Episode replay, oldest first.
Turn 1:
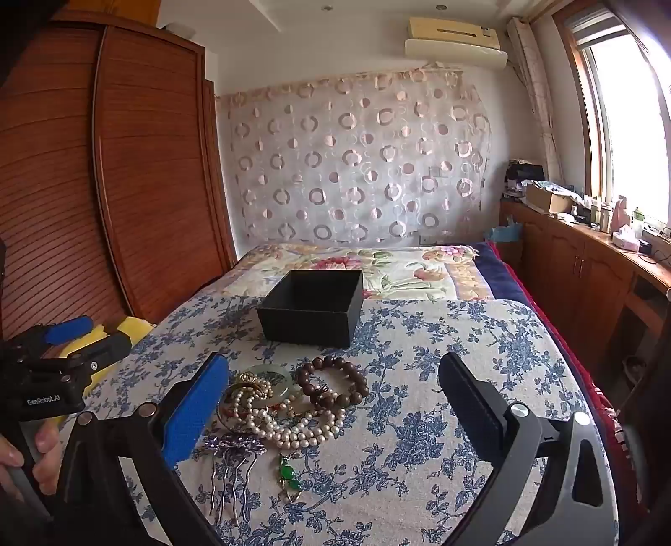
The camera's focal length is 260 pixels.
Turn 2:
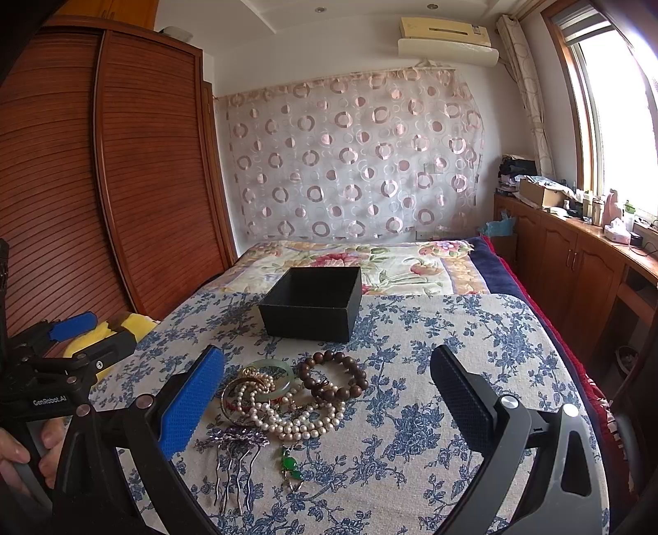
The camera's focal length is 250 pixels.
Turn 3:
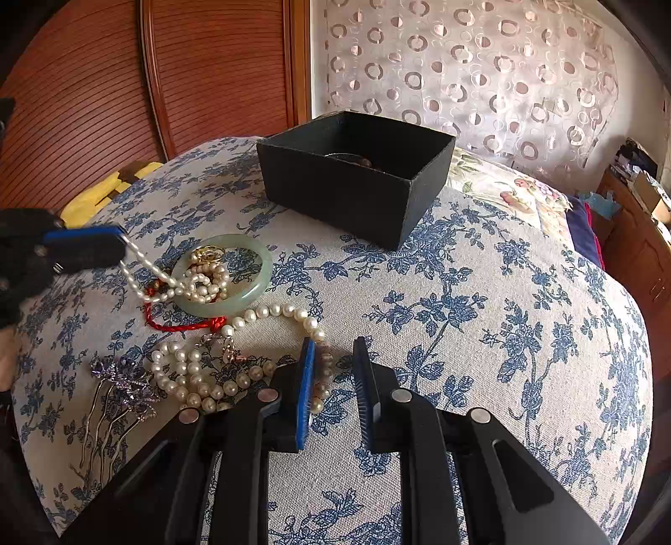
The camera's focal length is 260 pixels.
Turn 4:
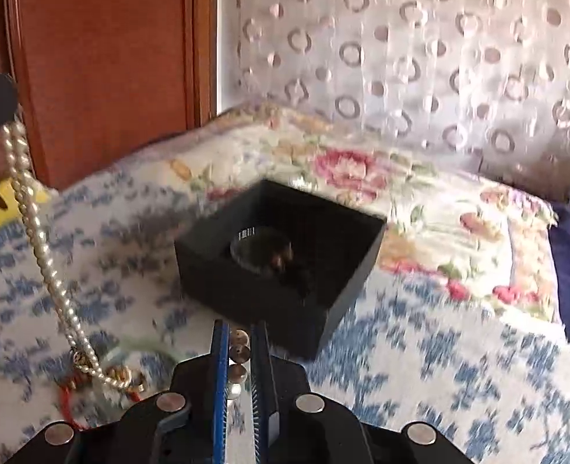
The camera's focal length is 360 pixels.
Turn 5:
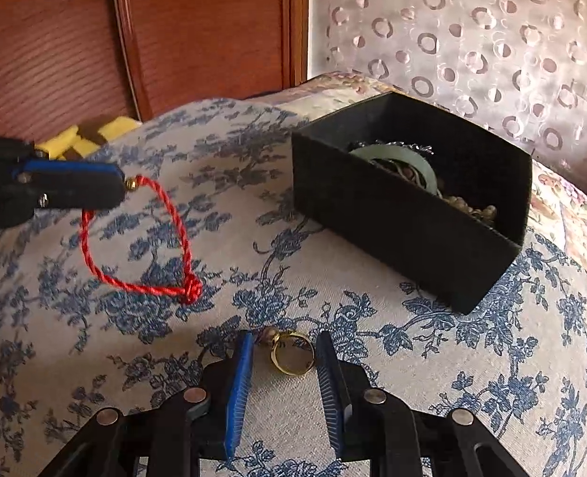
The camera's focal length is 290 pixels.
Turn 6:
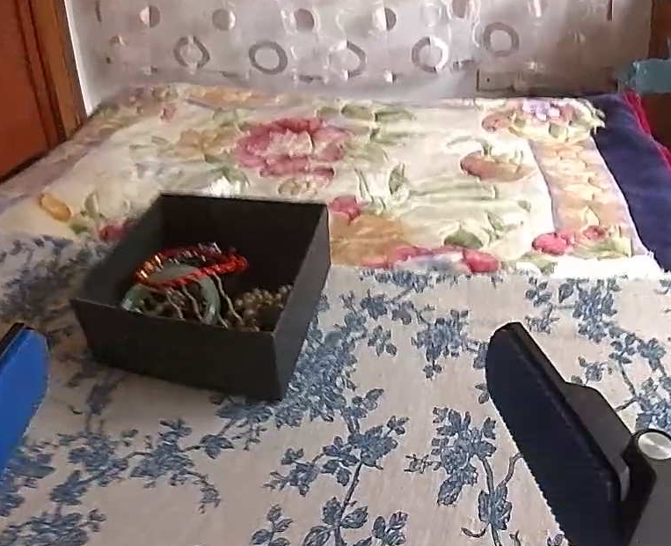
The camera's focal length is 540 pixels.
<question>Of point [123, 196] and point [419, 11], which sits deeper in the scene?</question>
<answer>point [419, 11]</answer>
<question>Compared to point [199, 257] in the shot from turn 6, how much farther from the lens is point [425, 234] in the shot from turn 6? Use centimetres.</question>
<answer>53.9</answer>
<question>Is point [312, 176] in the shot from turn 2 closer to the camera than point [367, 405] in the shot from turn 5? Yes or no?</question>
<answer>No</answer>
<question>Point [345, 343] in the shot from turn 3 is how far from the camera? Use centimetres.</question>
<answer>13.3</answer>
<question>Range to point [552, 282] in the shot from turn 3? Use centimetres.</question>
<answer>15.7</answer>
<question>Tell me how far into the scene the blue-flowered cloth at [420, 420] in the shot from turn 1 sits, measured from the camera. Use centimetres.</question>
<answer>22.1</answer>
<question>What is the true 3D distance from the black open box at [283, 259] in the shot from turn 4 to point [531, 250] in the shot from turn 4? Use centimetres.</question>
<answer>96.1</answer>
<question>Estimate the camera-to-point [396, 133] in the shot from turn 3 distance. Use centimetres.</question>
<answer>22.3</answer>
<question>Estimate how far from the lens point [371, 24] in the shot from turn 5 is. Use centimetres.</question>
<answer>155.6</answer>
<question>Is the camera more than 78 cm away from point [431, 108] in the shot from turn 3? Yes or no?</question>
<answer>Yes</answer>
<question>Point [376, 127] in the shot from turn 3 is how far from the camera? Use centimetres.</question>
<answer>23.0</answer>
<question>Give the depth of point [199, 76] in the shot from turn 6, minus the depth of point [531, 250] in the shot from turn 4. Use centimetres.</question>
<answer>123.8</answer>
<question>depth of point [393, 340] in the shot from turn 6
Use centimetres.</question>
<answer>34.1</answer>
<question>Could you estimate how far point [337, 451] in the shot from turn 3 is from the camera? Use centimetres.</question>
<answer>9.8</answer>
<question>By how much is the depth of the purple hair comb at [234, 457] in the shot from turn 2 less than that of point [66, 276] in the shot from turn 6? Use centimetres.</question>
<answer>20.7</answer>
